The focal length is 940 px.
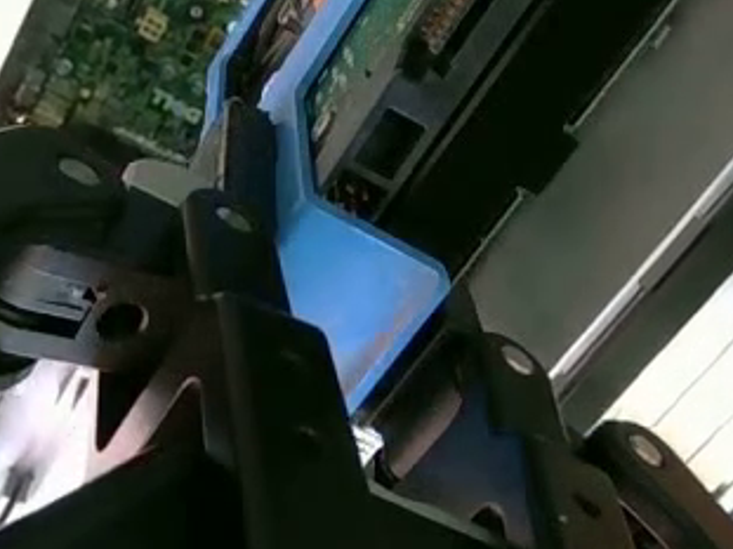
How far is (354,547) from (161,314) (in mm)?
42

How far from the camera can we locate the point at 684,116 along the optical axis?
0.398 meters

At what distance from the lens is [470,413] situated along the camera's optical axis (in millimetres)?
120

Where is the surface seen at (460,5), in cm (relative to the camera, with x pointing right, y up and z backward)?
(1.2, 3.6, -12.7)

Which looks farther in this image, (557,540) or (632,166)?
(632,166)

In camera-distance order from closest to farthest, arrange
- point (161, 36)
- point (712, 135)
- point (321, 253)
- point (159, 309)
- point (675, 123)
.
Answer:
point (159, 309), point (321, 253), point (712, 135), point (675, 123), point (161, 36)

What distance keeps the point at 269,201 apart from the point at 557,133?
0.135 feet

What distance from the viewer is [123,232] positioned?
10.6 cm

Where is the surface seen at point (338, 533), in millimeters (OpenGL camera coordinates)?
(-2, -21, -74)

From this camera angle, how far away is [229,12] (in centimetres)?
43.6

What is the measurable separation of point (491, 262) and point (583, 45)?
381mm

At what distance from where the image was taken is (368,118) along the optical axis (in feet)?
0.431

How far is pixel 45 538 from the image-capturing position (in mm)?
68

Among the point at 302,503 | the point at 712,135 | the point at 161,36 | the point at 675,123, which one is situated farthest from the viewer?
the point at 161,36

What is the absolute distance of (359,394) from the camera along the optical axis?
139 mm

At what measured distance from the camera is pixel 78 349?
0.340 ft

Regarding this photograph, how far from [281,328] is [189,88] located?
0.379 metres

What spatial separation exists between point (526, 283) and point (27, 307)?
368 millimetres

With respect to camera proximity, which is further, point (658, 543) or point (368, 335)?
point (368, 335)

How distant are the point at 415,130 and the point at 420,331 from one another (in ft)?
0.094

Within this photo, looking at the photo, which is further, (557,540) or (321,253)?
(321,253)

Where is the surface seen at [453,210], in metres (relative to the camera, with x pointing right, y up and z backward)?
(0.012, 0.009, -0.138)

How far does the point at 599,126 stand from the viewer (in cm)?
47.1
